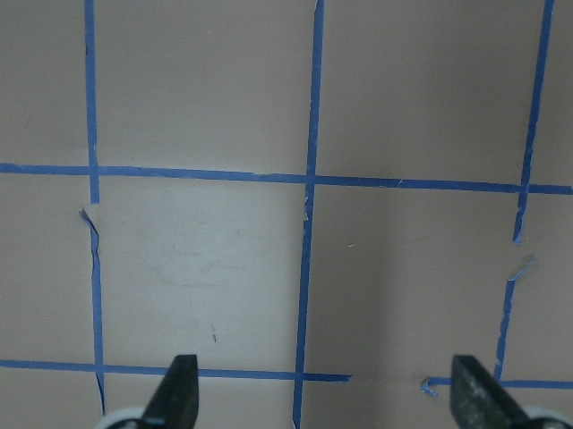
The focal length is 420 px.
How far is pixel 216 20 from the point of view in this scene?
1.433 feet

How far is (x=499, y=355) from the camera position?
0.502 metres

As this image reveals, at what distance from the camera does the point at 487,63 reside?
0.447m

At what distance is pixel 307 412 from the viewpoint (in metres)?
0.512

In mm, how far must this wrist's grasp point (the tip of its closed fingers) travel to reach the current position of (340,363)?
366

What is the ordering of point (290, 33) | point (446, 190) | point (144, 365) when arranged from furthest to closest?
point (144, 365)
point (446, 190)
point (290, 33)

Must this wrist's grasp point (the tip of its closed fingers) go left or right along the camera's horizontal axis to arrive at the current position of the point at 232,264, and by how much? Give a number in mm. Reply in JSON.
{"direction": "left", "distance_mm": 78}

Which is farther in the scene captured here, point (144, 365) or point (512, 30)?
point (144, 365)

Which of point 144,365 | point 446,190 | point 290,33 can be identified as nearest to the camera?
point 290,33

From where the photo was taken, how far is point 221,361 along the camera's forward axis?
0.500 m

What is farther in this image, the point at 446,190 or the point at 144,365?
the point at 144,365

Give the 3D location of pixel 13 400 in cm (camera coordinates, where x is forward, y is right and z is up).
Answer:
(50.7, -33.8, -22.7)

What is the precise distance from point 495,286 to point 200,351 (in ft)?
1.176

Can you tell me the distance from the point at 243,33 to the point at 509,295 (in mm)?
424

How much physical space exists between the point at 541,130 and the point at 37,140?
1.827 ft

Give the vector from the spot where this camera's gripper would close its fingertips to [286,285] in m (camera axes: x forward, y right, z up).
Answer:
(0.325, -0.016, -0.024)

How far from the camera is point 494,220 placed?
1.558 feet

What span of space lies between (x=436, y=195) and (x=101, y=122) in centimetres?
38.0

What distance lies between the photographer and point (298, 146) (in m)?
0.459

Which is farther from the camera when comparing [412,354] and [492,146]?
[412,354]

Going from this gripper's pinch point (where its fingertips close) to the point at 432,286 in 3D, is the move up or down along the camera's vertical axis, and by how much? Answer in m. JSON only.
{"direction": "down", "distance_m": 0.025}

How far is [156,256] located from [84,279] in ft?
0.292

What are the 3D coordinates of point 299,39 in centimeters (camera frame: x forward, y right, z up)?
(44.1, 1.1, 18.8)

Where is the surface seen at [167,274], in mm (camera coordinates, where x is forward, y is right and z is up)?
(482, -140, -68)

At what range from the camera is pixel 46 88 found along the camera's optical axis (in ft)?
1.468

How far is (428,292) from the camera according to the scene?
488 mm

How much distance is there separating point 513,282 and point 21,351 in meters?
0.591
